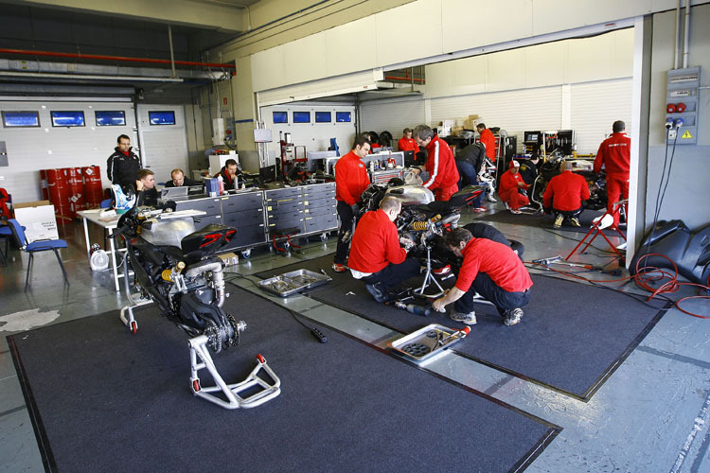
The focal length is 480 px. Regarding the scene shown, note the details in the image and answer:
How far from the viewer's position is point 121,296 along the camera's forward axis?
520 centimetres

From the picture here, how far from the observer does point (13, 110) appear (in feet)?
33.9

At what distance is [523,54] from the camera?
34.8 ft

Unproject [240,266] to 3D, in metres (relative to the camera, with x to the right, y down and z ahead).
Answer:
(-1.48, 0.39, 6.20)

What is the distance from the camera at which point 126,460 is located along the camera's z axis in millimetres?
2541

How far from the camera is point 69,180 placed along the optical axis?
1067 cm

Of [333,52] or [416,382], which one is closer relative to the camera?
[416,382]

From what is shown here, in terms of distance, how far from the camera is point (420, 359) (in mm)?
3412

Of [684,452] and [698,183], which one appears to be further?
[698,183]

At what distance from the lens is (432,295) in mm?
4727

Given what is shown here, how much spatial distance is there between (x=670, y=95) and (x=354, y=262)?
11.4 ft

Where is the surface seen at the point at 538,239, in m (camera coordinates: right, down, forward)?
(2.61, 0.05, 6.82)

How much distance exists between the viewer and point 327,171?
822cm

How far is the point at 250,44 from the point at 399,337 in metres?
9.02

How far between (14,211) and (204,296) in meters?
5.96

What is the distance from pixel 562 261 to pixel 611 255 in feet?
2.28

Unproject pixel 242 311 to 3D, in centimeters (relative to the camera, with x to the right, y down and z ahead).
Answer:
(-107, 72, 457)

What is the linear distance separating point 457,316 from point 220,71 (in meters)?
9.48

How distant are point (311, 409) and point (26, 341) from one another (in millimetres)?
2805

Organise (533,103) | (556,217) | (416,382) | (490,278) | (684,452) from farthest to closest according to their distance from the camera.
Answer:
(533,103) → (556,217) → (490,278) → (416,382) → (684,452)

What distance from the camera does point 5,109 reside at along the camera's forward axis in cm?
1023

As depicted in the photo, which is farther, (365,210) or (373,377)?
(365,210)

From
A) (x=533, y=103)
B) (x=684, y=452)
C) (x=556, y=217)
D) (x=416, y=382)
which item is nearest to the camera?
(x=684, y=452)
